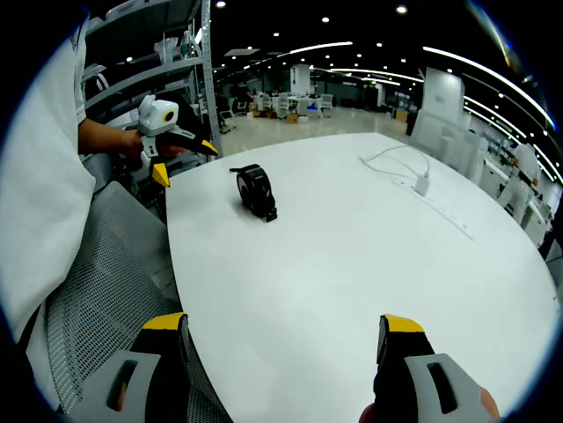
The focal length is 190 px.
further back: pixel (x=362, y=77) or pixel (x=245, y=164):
pixel (x=362, y=77)
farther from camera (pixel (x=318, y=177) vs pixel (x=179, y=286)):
pixel (x=318, y=177)
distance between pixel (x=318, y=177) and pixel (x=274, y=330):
14.7 inches
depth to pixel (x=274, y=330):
7.6 inches
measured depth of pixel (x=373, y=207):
14.5 inches
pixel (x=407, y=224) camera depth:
12.9 inches
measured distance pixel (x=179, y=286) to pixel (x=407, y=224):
17.1 inches
